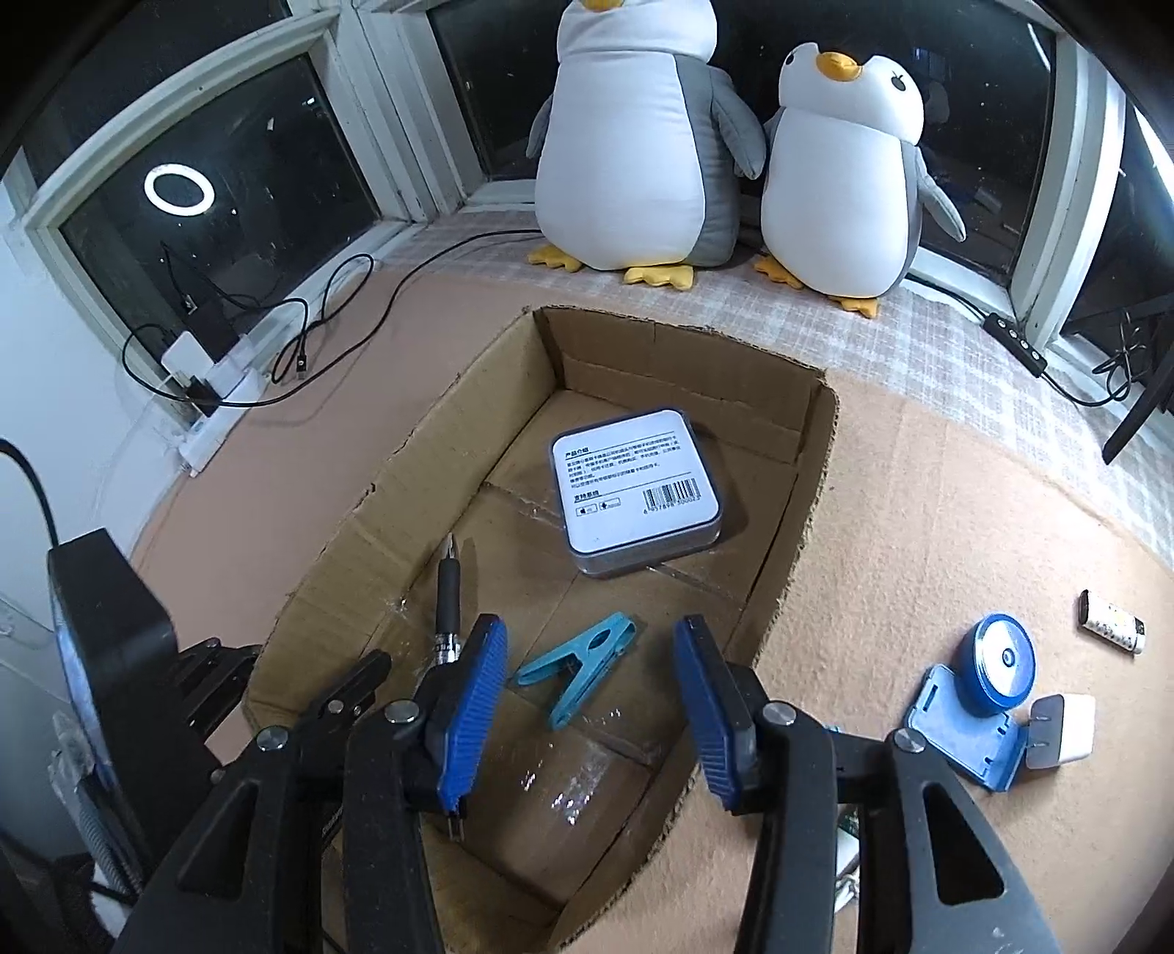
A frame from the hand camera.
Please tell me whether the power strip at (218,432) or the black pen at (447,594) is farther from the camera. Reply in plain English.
Of the two, the power strip at (218,432) and the black pen at (447,594), the farther is the power strip.

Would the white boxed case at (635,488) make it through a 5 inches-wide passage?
yes

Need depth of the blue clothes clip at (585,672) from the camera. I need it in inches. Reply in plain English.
Relative to the camera, the blue clothes clip at (585,672) sits at a depth of 6.9 inches.

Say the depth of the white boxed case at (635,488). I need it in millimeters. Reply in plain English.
Measured from the camera, the white boxed case at (635,488) is 196 millimeters away.

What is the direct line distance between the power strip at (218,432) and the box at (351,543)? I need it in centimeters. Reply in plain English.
Going straight from the power strip at (218,432) to the box at (351,543) covers 32.6 centimeters.

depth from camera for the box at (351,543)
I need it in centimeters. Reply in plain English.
In camera coordinates, the box at (351,543) has a depth of 18.7 centimeters.

